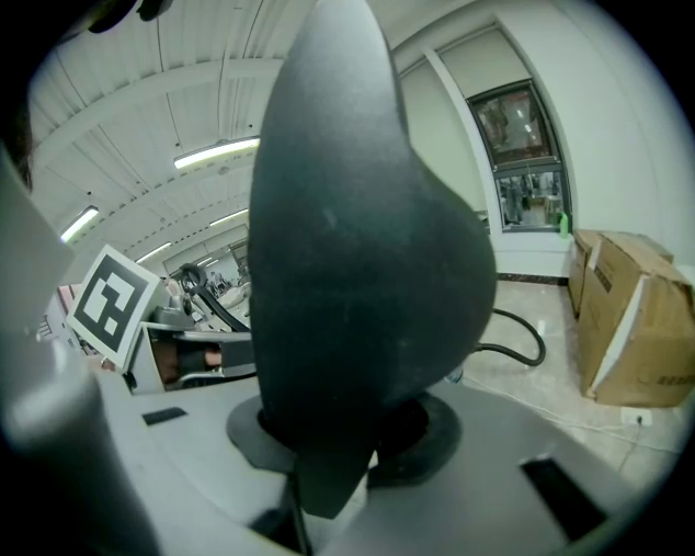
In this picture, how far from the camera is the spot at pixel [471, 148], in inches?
Somewhere near 45 inches.
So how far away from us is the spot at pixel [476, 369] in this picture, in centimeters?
Maybe 76 centimeters.
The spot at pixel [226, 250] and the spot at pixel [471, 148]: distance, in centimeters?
Roughly 689 centimeters in a straight line.
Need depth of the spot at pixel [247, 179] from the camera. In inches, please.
It's about 122 inches away.
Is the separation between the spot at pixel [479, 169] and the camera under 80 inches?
yes
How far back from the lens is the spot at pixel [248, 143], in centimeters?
The depth is 162 centimeters.
